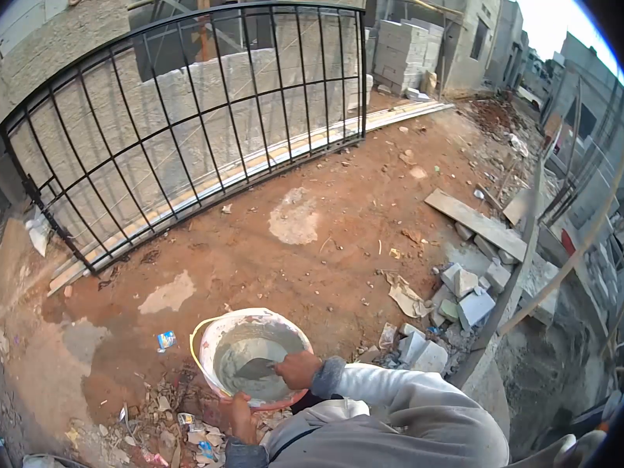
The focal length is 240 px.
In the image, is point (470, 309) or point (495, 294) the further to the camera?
point (495, 294)

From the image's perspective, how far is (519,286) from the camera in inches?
53.08

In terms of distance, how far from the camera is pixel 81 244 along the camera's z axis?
138.3 centimetres

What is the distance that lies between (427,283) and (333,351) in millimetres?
889

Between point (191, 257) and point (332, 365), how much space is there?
1.552 meters

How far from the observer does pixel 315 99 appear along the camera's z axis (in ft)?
7.043

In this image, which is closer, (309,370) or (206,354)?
(309,370)

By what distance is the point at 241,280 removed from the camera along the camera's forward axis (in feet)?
5.119

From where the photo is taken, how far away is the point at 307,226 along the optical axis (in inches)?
72.19

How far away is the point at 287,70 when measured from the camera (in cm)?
177.5

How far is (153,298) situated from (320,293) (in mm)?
1220

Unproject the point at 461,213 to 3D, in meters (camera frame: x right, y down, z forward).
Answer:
(1.477, -0.208, 2.028)

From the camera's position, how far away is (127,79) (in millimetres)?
973

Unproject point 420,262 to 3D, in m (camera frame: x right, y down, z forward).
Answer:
(0.879, 0.224, 1.796)

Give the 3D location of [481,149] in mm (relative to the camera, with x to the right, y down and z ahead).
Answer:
(2916, -1442, 3162)

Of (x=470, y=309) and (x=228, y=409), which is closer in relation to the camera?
(x=228, y=409)

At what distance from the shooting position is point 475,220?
1.926 metres

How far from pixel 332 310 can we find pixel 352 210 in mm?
856

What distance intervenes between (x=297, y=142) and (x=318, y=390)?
85.19 inches

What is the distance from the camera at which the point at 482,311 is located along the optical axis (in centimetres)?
138.2

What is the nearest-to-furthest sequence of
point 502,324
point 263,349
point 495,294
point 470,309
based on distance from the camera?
point 263,349 → point 502,324 → point 470,309 → point 495,294

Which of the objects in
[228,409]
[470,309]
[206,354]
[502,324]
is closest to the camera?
[228,409]

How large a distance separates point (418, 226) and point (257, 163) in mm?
1544
